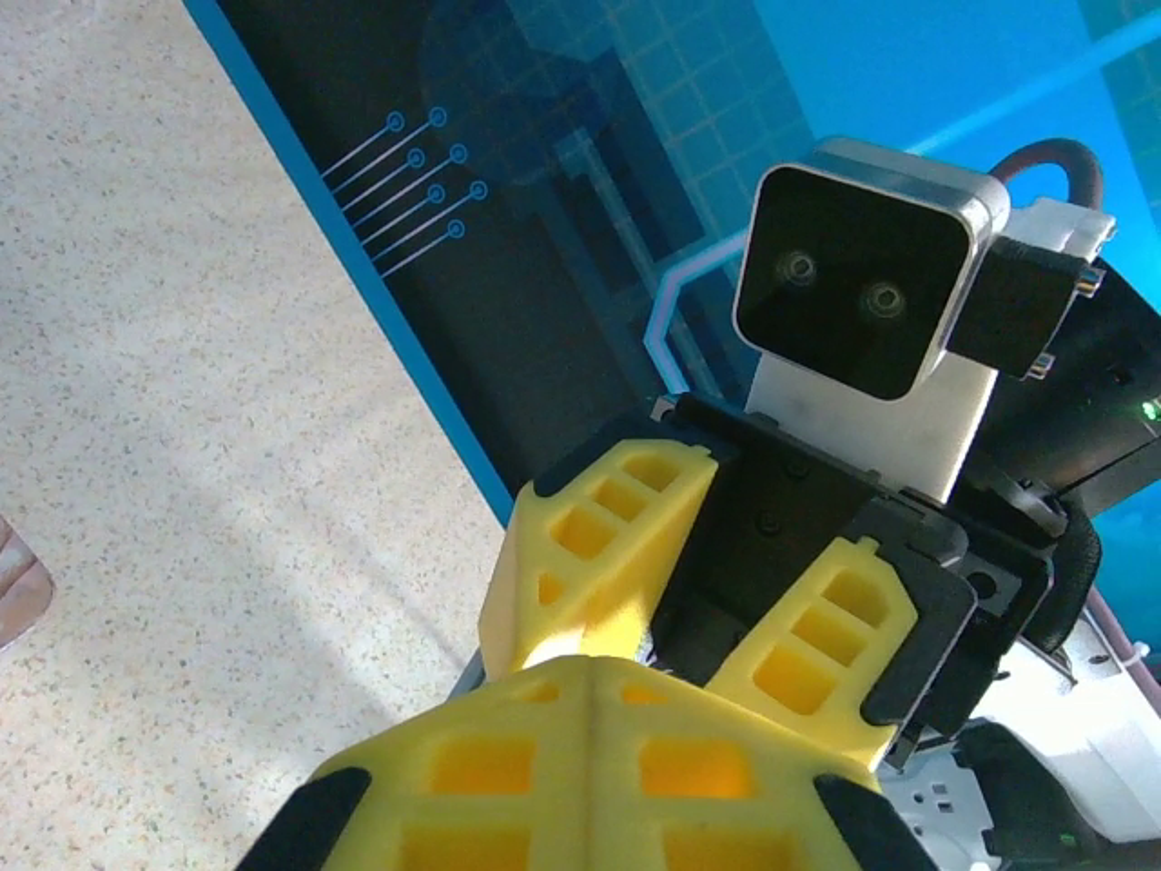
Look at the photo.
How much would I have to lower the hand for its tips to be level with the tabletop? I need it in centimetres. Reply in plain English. The tool tip's height over the tabletop is 32.0 cm.
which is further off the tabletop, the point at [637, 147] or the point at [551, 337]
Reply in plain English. The one that's higher is the point at [637, 147].
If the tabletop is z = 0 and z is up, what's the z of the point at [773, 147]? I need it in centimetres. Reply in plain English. Measured up from the tabletop, the point at [773, 147] is at 37.5 cm.
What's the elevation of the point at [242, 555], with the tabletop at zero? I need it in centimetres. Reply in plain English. Relative to the tabletop, the height of the point at [242, 555] is 0.0 cm.
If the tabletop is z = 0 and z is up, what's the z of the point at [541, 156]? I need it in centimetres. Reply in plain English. Measured up from the tabletop, the point at [541, 156] is at 19.7 cm.
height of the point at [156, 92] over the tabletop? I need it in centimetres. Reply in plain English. Relative to the tabletop, the height of the point at [156, 92] is 0.0 cm.
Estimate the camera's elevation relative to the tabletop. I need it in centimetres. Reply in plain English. The camera is 36.7 cm above the tabletop.
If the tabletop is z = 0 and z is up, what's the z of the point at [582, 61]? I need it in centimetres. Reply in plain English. Measured up from the tabletop, the point at [582, 61] is at 26.8 cm.
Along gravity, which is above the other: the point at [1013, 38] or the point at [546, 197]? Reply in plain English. Of the point at [1013, 38] and the point at [546, 197], the point at [1013, 38] is higher.
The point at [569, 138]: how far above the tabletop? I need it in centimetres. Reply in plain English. The point at [569, 138] is 22.7 cm above the tabletop.
